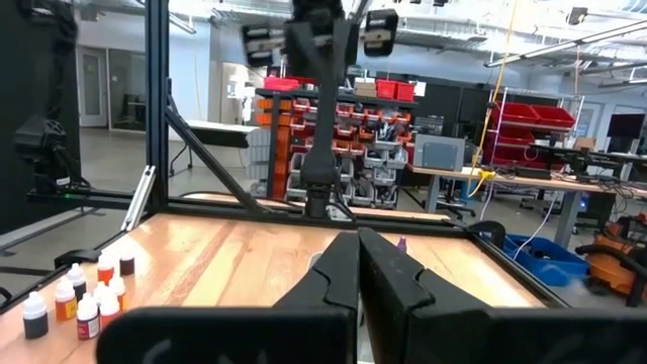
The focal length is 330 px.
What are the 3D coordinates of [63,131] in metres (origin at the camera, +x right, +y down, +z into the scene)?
(-0.582, -0.114, 0.721)

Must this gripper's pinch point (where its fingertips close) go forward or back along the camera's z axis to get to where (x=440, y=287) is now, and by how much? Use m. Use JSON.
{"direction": "back", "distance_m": 0.043}

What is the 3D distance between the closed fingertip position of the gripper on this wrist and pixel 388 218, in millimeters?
713

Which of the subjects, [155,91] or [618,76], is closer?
[155,91]

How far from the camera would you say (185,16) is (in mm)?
4604

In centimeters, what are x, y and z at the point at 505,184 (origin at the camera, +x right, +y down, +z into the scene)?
(126.1, 0.8, 228.1)

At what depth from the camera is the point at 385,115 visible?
224.8 centimetres

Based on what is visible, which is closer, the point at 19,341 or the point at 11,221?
the point at 19,341

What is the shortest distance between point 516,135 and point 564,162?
0.56 m

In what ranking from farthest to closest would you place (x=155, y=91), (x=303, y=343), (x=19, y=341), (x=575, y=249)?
1. (x=575, y=249)
2. (x=155, y=91)
3. (x=19, y=341)
4. (x=303, y=343)

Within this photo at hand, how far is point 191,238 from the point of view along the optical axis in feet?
2.06

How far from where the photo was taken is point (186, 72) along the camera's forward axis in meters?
4.70

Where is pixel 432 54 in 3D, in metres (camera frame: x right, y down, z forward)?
(1.540, -1.863, 4.710)

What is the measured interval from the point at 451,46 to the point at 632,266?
3.56 metres

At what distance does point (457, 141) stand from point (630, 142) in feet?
8.71

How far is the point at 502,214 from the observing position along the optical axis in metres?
3.63

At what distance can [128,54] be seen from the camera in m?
4.57

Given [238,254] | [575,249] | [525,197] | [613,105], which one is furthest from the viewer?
[613,105]

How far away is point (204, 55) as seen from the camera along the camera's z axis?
15.430 feet

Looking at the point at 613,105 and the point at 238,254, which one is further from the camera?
the point at 613,105

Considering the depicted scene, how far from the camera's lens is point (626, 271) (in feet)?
7.21

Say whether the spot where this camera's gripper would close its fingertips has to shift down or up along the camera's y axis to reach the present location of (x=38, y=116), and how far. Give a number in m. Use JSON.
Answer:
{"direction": "up", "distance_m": 0.155}

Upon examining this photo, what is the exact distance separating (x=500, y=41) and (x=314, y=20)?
5.21 meters

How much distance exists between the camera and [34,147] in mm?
664

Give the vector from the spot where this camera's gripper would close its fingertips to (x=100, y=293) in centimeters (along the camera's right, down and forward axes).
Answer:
(-26.3, 10.5, 25.6)

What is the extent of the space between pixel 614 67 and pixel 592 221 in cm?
275.7

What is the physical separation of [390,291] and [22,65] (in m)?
2.91
